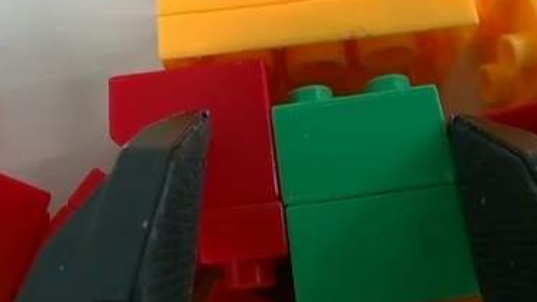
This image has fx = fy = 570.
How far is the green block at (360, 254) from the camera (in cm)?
9.4
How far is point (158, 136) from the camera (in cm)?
8.8
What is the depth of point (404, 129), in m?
0.102
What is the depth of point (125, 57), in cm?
14.1
